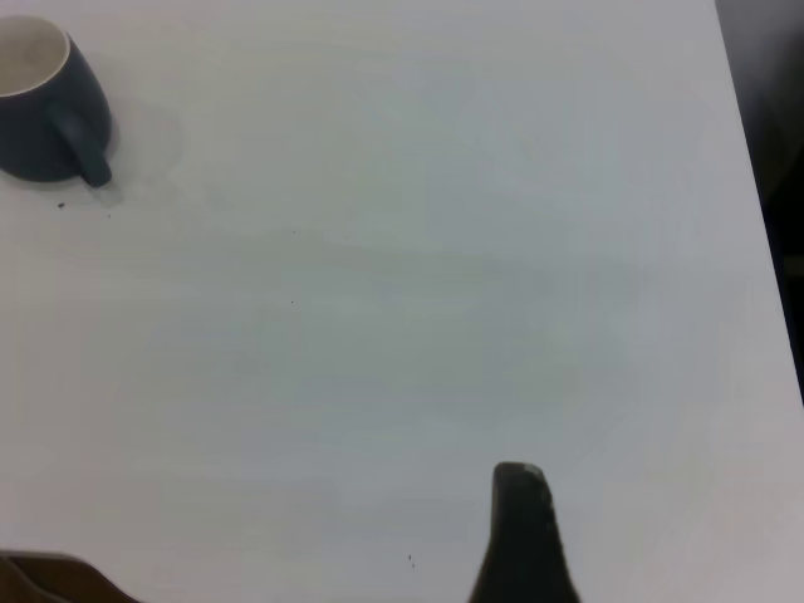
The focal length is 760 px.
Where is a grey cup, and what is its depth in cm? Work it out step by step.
Location: (44, 106)
Edges: (56, 27), (56, 181)
Span in pixels = 181 - 27 = 154 px
True span ≈ 10.6 cm
Depth = focal length · true span / span in pixels = 760 · 10.6 / 154 = 52.3 cm
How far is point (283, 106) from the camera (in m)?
0.61
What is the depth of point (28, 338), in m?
0.51
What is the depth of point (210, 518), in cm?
45.1
